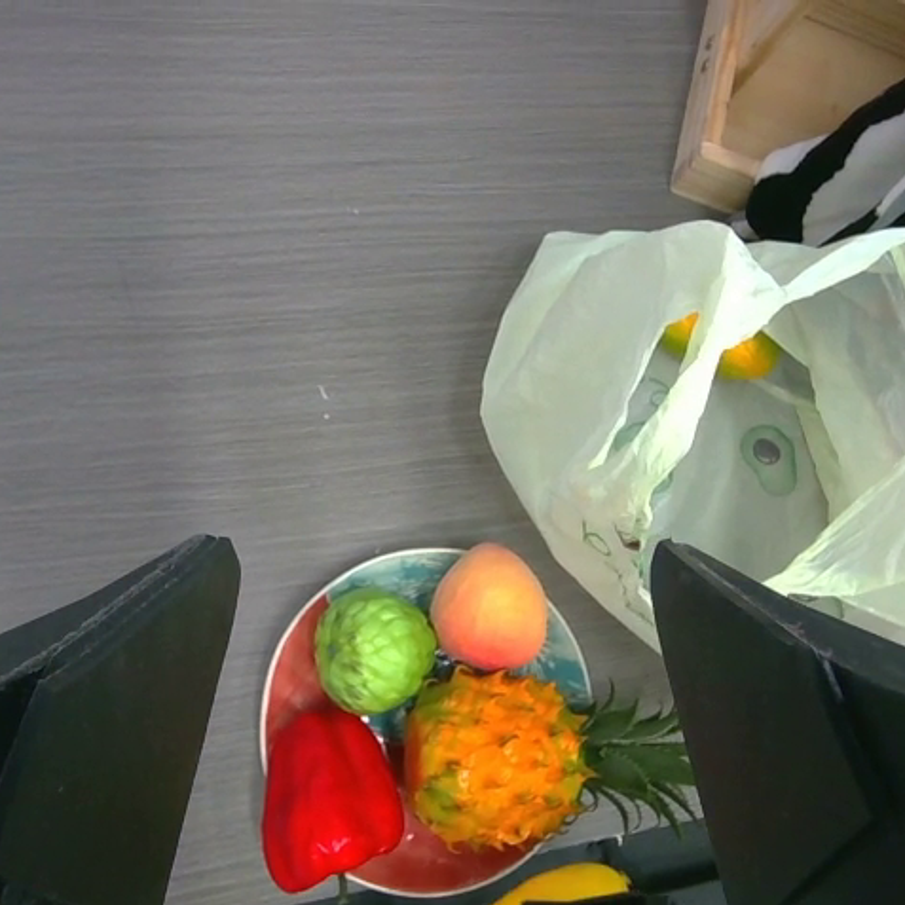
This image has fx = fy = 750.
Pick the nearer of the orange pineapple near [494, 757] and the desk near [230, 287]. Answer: The orange pineapple
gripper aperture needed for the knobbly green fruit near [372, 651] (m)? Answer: 0.074 meters
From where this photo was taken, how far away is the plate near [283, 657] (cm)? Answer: 46.9 centimeters
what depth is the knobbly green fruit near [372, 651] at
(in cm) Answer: 42.4 centimeters
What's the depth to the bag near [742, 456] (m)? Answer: 0.587 meters
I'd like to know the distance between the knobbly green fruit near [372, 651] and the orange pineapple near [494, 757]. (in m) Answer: 0.089 meters
